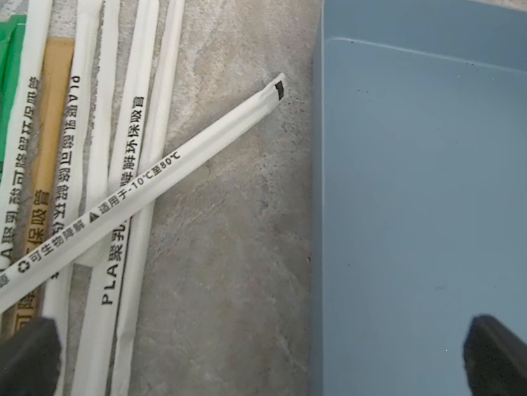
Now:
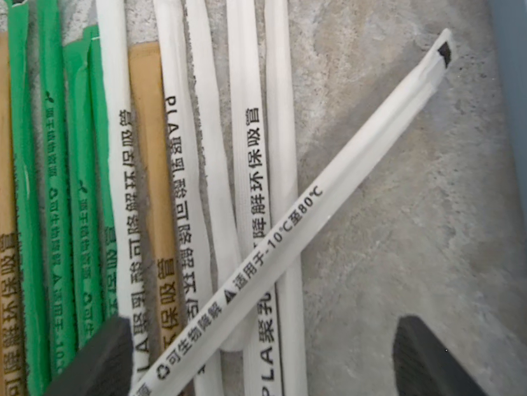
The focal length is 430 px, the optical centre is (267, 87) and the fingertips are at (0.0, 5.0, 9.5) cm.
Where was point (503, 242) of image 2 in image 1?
[297, 216]
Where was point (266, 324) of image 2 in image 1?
[116, 248]
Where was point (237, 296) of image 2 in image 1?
[99, 218]
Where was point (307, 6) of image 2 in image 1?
[193, 42]
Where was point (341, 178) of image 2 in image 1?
[195, 151]
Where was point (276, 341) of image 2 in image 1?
[122, 260]
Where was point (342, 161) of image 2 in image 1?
[198, 139]
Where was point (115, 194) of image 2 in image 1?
[11, 136]
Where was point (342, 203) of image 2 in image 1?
[193, 170]
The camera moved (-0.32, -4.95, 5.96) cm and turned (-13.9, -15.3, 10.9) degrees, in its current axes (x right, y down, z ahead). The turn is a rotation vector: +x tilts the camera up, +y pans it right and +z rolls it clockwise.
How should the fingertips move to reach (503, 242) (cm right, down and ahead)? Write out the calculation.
In image 1: (297, 216)
Lens distortion: small
With the camera's turn undone = (297, 216) rotated by (13.9, 15.3, -10.9) degrees = (429, 93)
Parallax in y = 93 − 242 = -149 px
Pixels from centre = 93 − 87 = 6 px
Depth = (focal length × move down − pixels from centre × move ahead) / parallax = (430 × (-4.95) − 6 × 5.96) / (-149) = (-2128.5 − 35.76) / (-149) = -2164.26 / (-149) = 14.5 cm
Right of the camera ≈ 7.9 cm
Down from the camera ≈ 4.9 cm
From the fingertips = (right, down, depth) − fingertips = (7.9, 4.9, 14.5) − (0.0, 5.0, 9.5) = (7.9, -0.1, 5.0) cm
Is that point where the fingertips would close? no
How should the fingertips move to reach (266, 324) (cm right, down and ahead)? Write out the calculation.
In image 1: (116, 248)
Lens distortion: small
With the camera's turn undone = (116, 248) rotated by (13.9, 15.3, -10.9) degrees = (261, 145)
Parallax in y = 145 − 324 = -179 px
Pixels from centre = 145 − 87 = 58 px
Depth = (focal length × move down − pixels from centre × move ahead) / parallax = (430 × (-4.95) − 58 × 5.96) / (-179) = (-2128.5 − 345.68) / (-179) = -2474.18 / (-179) = 13.8 cm
Right of the camera ≈ 0.0 cm
Down from the camera ≈ 7.1 cm
From the fingertips = (right, down, depth) − fingertips = (0.0, 7.1, 13.8) − (0.0, 5.0, 9.5) = (0.0, 2.1, 4.3) cm
Is that point where the fingertips would close? no
